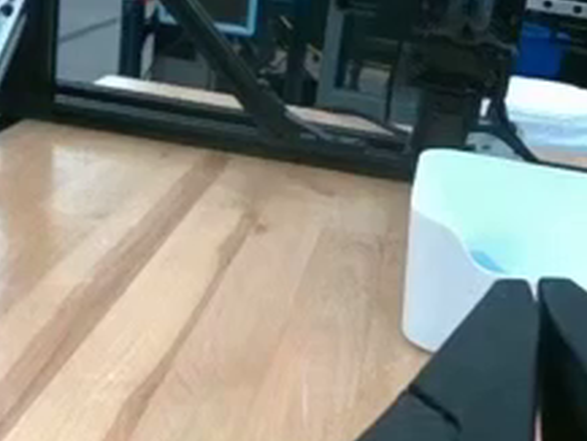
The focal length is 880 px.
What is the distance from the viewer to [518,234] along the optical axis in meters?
0.567

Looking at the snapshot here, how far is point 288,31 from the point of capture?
9.047 feet

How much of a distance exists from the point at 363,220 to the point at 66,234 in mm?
212

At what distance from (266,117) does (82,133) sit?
0.500 feet

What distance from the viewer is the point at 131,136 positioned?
30.75 inches

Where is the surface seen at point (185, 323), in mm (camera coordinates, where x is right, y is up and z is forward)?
(-56, -55, 499)

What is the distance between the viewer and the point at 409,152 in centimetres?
75.0

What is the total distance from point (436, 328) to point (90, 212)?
0.873 feet

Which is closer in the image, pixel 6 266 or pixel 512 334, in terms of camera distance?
pixel 512 334

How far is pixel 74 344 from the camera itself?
46.9 cm

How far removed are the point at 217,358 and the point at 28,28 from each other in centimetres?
40.9

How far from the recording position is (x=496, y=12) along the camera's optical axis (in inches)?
21.82

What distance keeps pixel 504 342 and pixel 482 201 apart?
0.492 meters

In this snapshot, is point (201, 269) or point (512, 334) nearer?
point (512, 334)

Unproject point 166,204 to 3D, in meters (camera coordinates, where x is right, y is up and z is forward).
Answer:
(-0.087, 0.013, 0.652)

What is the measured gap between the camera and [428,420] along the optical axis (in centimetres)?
6.8

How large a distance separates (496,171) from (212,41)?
0.963ft

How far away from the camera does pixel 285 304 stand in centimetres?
53.3

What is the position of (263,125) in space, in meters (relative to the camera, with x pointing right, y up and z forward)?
(-0.022, 0.083, 0.766)

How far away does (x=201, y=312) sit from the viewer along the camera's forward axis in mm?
513
